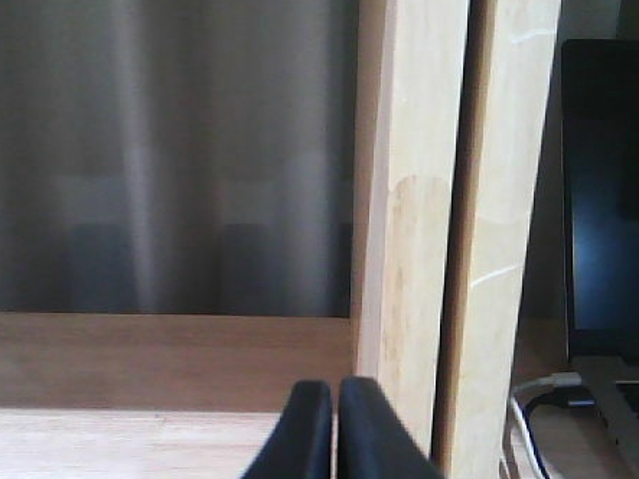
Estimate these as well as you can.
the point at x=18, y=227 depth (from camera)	59 cm.
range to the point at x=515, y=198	21 cm.
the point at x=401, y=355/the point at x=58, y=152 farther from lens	The point at x=58, y=152.
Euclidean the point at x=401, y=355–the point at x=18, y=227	46 cm.
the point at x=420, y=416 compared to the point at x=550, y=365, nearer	The point at x=420, y=416.
